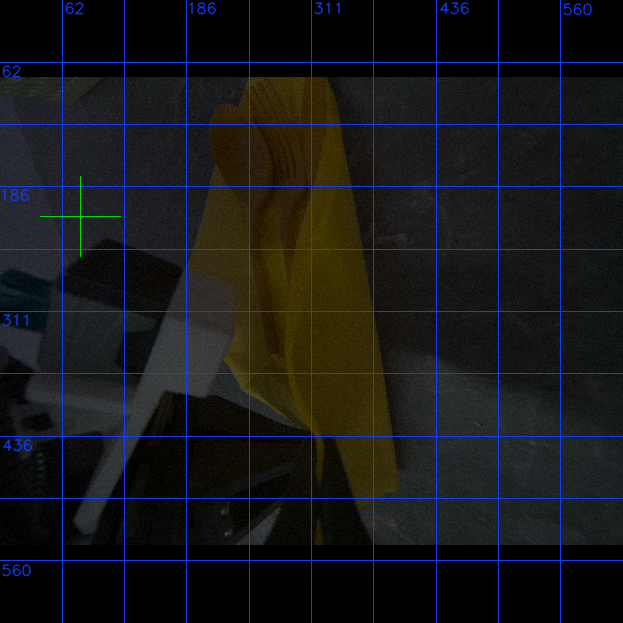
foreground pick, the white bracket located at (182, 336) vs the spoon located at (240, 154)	The white bracket.
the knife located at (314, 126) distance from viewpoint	0.111 m.
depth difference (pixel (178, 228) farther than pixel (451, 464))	0.093 m.
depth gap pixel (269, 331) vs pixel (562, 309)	0.088 m.
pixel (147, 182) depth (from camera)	0.231 m.
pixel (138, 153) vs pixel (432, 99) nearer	Pixel (432, 99).
